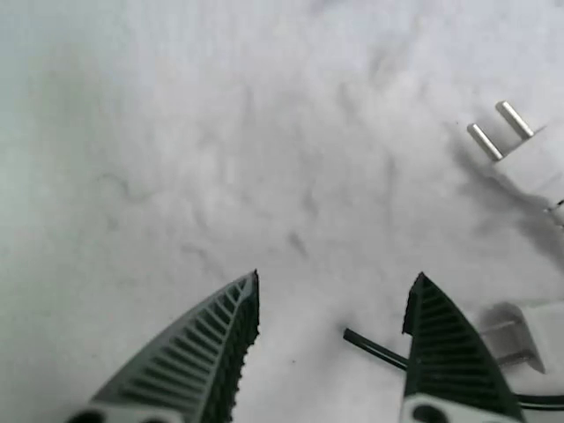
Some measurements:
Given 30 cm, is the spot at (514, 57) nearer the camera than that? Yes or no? yes
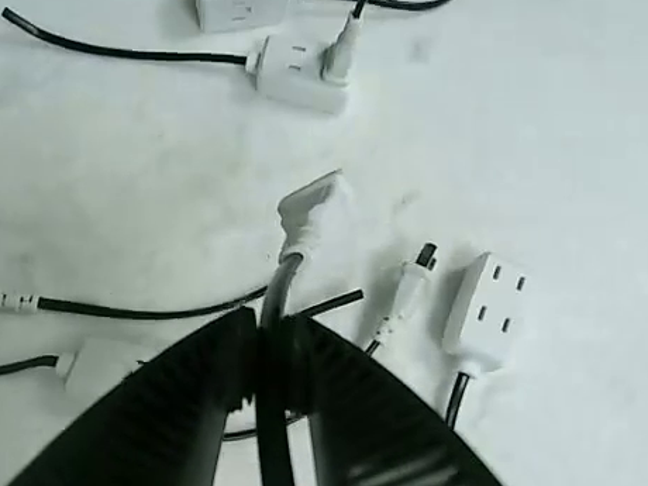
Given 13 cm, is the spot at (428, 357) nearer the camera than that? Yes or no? no
